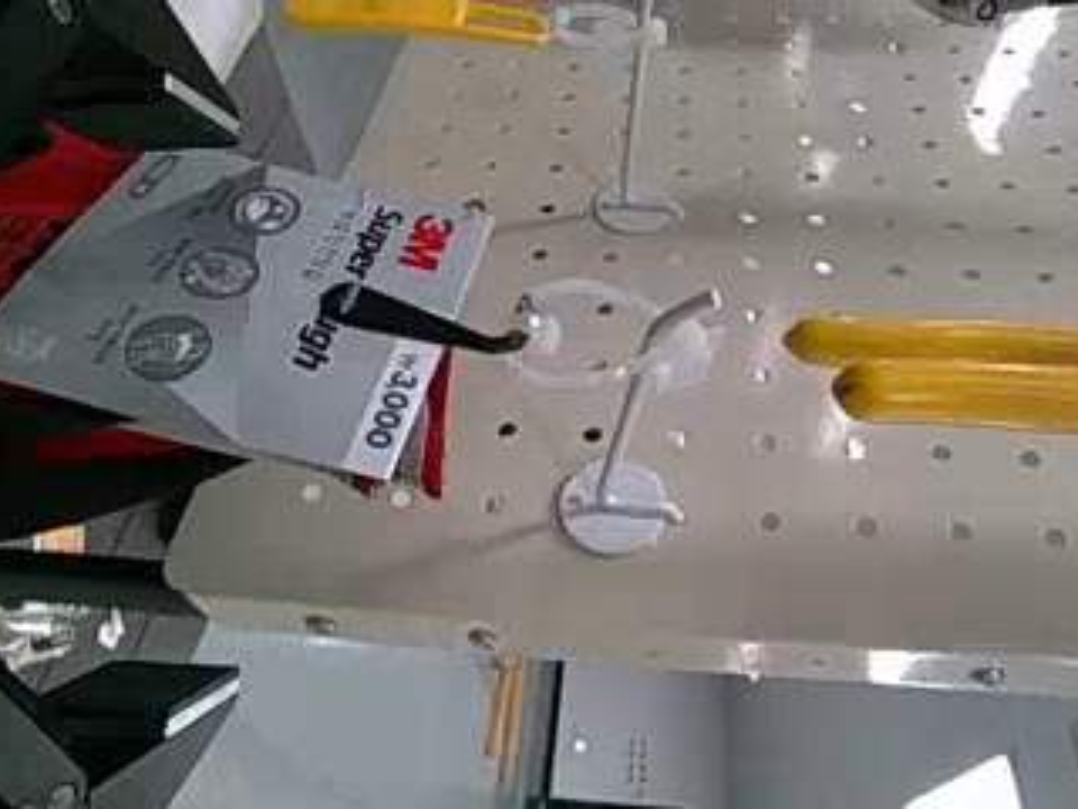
Tell me the distance from the viewpoint to the card located at (x=254, y=311). Measure in cm. Answer: 15.3 centimetres
Is the card located at (x=254, y=311) more than 4 centimetres in width? Answer: yep
